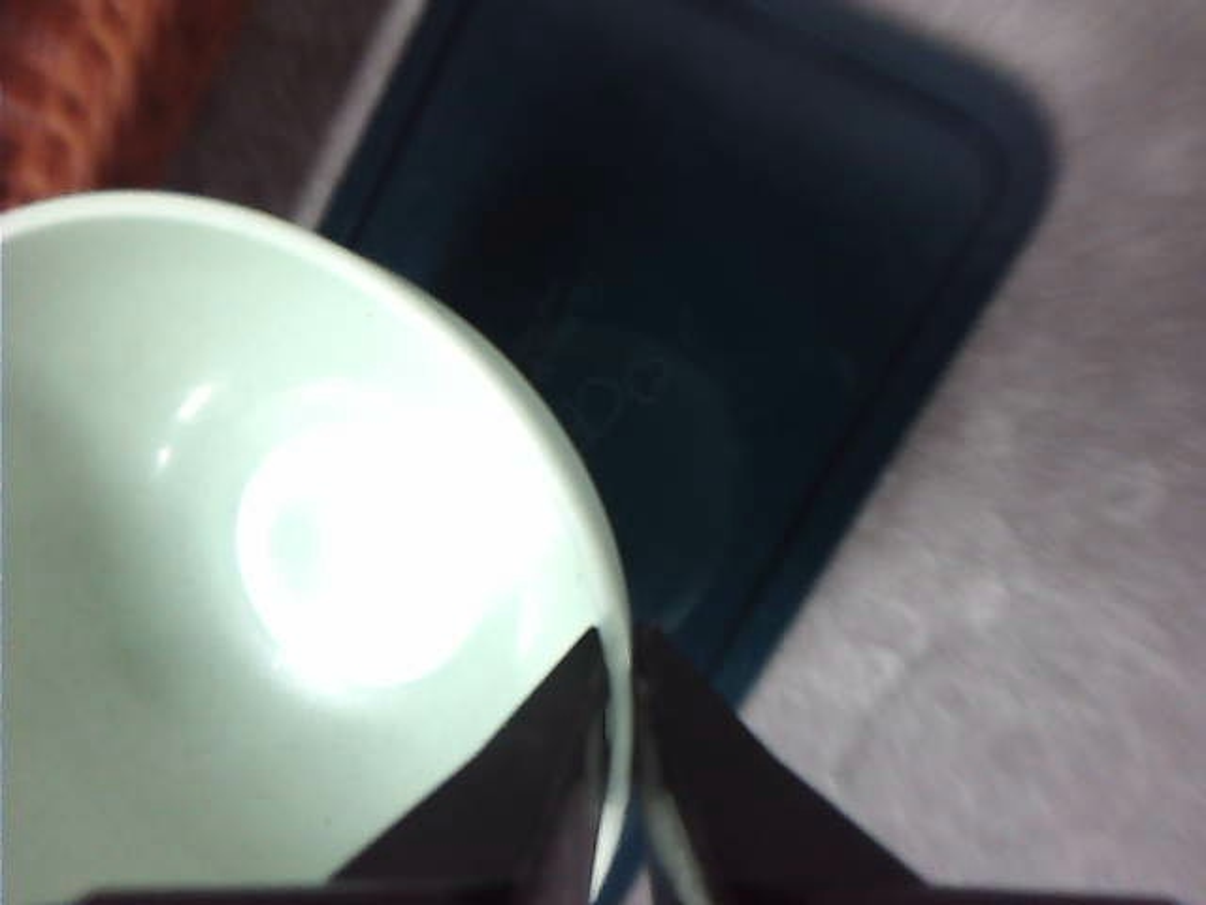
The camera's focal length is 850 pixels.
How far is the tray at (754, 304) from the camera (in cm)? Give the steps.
True span ≈ 15.8 cm
Opposite edges: (387, 91), (915, 416)
Apparent span = √((915 - 387)² + (416 - 91)²) = 620 px
Distance = focal length · true span / apparent span = 850 · 15.8 / 620 = 21.7 cm
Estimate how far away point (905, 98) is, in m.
0.200
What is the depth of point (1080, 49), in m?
0.197
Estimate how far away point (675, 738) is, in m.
0.091
